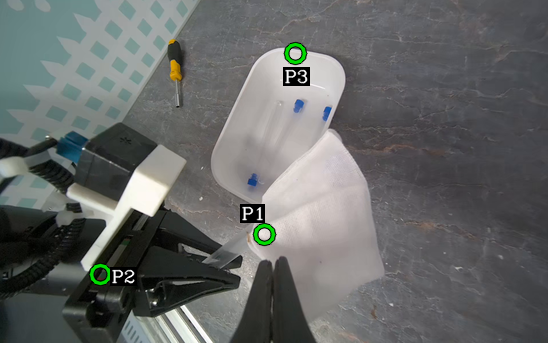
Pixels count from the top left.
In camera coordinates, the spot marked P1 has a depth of 11.8 centimeters.
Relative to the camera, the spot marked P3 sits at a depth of 32.5 centimeters.
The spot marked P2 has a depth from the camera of 12.5 centimeters.
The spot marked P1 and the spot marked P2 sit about 11.1 centimeters from each other.
